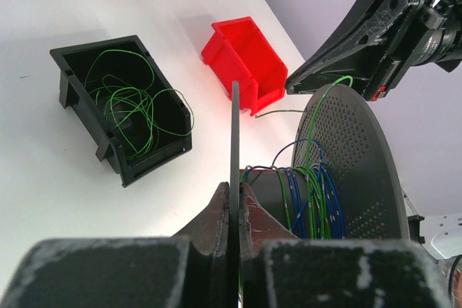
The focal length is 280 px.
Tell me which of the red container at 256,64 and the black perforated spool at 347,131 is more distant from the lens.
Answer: Of the two, the red container at 256,64 and the black perforated spool at 347,131, the farther is the red container.
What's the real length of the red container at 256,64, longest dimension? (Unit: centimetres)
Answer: The object referred to as the red container at 256,64 is roughly 19.1 centimetres long.
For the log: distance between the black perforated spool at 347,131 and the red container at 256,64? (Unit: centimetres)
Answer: The distance of the black perforated spool at 347,131 from the red container at 256,64 is about 49.8 centimetres.
